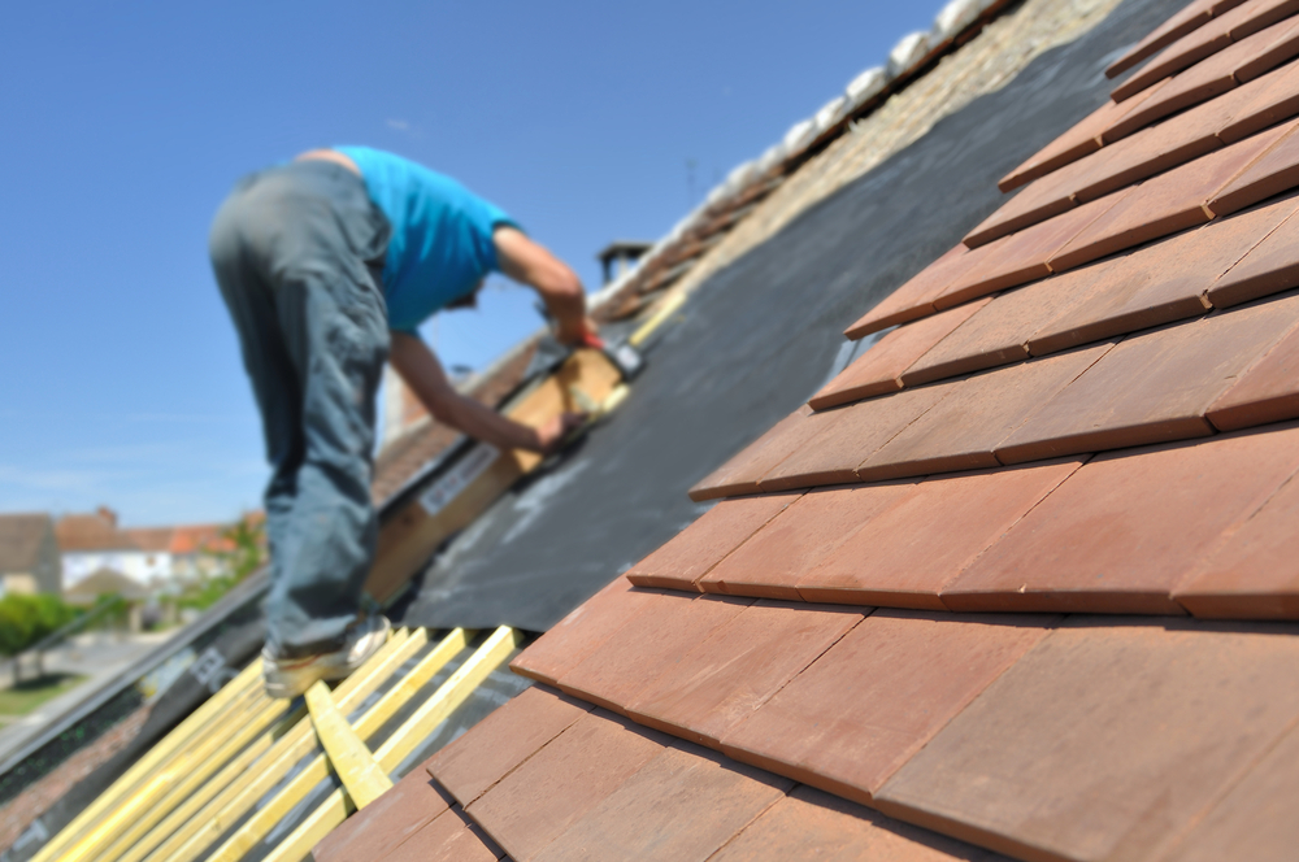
Guess how far pixel (464, 495) is from the lens.
[A] 1.23 meters
[B] 2.68 meters
[B] 2.68 meters
From where this photo was taken, how far away is the white sneaker at (324, 662)?
[A] 2.00 meters
[B] 0.57 meters
[C] 1.07 meters
[A] 2.00 meters
Give me the depth of the grey work trousers at (311, 379).
[A] 2.13 meters
[B] 3.83 meters
[A] 2.13 meters
Of pixel (283, 256) and pixel (596, 366), which sits deeper in the scene?
[A] pixel (596, 366)
[B] pixel (283, 256)
[A] pixel (596, 366)
Depth to pixel (1298, 549), please.
[A] 0.77 meters
[B] 1.14 meters
[A] 0.77 meters
Give an estimate of the distance between the grey work trousers at (311, 379) and the white sneaker at (324, 662).
[A] 1.82 meters
[B] 1.03 meters
[C] 0.58 meters
[D] 0.33 meters
[C] 0.58 meters
